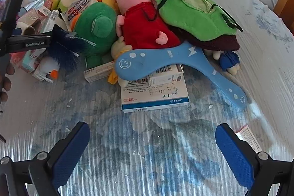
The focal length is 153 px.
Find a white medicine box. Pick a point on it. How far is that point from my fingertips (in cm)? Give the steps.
Where the fingertips would meet: at (152, 122), depth ≈ 12.9 cm
White medicine box: at (154, 95), depth ≈ 27.8 cm
Forward = object depth - fingertip depth = 27.8 - 12.9 = 14.9 cm
Right of the fingertips ≈ 0.4 cm
Down from the fingertips ≈ -0.8 cm
Straight-line distance = √(forward² + right² + down²) = √(14.9² + 0.4² + (-0.8)²) = 14.9 cm
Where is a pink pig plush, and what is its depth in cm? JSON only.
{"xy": [136, 11], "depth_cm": 27.9}
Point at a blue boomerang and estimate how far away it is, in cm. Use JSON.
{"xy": [164, 63], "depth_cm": 25.8}
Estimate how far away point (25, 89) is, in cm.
31.4
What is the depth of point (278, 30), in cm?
39.1
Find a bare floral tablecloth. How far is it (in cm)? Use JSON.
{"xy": [141, 172], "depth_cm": 22.7}
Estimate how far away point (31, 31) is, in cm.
32.7
